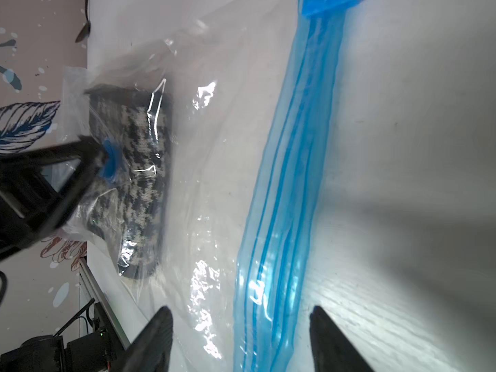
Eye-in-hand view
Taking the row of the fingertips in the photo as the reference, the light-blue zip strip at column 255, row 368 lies below it.
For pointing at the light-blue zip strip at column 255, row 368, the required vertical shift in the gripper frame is down.
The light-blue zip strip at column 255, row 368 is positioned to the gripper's right.
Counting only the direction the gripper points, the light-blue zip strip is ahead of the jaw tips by 2.5 cm.
